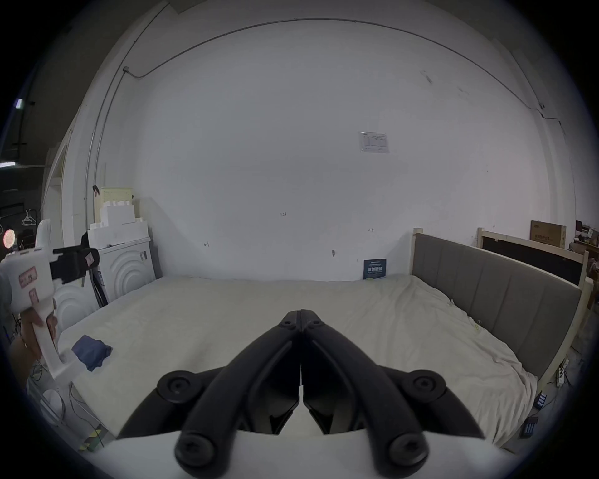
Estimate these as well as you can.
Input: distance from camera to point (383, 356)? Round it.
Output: around 45 centimeters
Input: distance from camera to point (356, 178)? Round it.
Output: around 113 centimeters
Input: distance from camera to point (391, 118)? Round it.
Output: around 102 centimeters
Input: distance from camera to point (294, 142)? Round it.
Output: around 113 centimeters
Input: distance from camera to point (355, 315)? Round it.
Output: around 71 centimeters
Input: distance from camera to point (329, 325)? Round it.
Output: around 66 centimeters
